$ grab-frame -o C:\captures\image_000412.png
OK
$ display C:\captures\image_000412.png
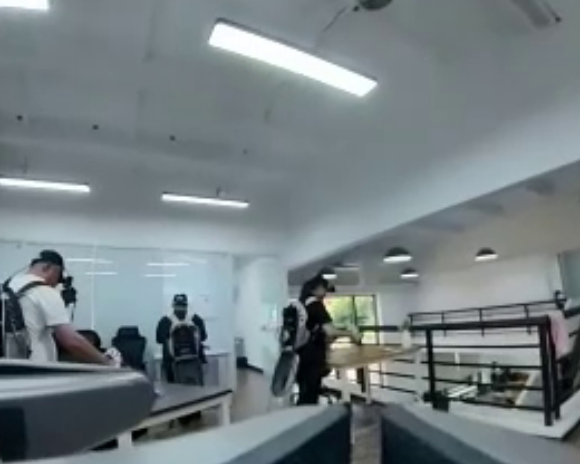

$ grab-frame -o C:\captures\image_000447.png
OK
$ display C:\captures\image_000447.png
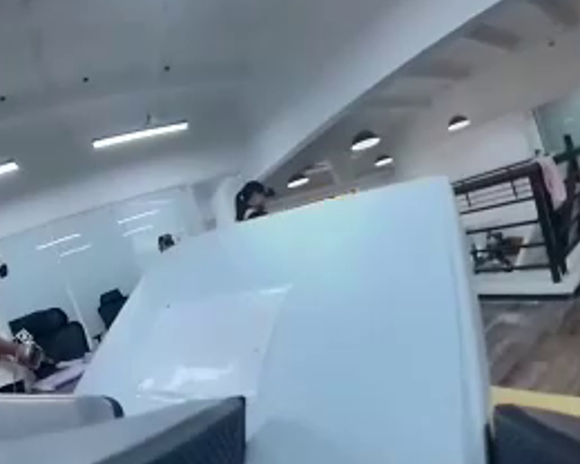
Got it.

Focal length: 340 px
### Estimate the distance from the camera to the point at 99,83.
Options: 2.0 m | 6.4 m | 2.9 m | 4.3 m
4.3 m

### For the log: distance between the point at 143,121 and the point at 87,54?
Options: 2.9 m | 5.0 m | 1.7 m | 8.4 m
1.7 m

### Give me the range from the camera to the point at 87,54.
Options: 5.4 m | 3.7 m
3.7 m

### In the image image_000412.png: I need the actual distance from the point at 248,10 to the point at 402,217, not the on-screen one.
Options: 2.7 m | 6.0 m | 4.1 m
2.7 m

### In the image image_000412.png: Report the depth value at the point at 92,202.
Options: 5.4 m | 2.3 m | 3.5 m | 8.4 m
5.4 m

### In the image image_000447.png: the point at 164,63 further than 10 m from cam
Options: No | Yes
No

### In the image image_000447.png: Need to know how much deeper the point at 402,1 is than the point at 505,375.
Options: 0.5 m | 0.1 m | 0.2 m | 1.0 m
1.0 m

